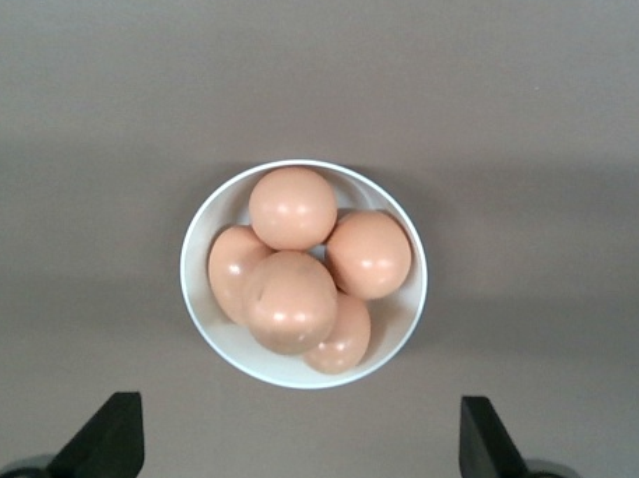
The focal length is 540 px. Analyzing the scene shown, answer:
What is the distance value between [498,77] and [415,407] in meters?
0.199

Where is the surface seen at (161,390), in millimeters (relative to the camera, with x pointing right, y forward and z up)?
(-97, 342, -93)

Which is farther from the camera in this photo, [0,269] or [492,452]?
[0,269]

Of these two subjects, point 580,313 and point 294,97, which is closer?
point 294,97

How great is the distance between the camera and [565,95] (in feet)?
0.871

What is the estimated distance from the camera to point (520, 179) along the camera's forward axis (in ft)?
0.923

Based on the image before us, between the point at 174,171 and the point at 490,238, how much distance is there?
17.6cm

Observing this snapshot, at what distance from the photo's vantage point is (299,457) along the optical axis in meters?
0.352

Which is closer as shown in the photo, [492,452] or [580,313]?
[492,452]

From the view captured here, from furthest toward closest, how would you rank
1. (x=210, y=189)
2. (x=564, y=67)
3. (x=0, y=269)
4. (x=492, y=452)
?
(x=0, y=269) > (x=210, y=189) > (x=564, y=67) > (x=492, y=452)

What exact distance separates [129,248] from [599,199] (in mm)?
260

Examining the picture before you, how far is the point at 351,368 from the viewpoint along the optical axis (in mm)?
279

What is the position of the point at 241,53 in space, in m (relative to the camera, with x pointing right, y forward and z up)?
(-0.040, 0.271, 0.094)

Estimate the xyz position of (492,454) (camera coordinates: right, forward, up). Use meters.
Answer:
(0.038, 0.118, -0.047)

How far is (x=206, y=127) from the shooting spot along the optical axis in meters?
0.285

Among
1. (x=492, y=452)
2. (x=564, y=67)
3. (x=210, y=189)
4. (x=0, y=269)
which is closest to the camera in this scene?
(x=492, y=452)

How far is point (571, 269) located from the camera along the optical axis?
11.67 inches

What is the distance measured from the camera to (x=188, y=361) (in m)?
0.334

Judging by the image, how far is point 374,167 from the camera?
0.286 meters

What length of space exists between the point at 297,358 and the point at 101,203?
13.8 centimetres

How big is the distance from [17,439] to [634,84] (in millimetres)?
422

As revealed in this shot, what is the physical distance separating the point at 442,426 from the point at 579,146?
186mm

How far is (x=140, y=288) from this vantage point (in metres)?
0.320
